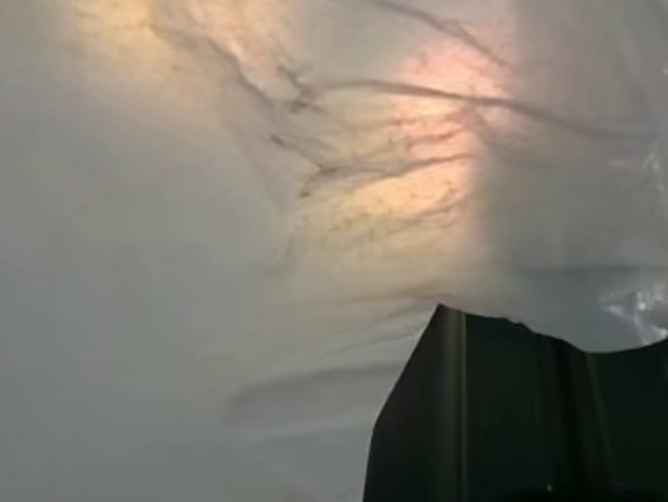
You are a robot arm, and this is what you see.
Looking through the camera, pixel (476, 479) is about 6.2 cm away.
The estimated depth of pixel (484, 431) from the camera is 6.5 cm.
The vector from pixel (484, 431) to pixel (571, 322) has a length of 1.5 cm.
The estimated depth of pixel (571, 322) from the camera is 7.2 cm.
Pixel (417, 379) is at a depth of 7.4 cm.
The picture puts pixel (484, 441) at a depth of 6.4 cm.
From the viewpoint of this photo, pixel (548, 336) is 7.7 cm away.
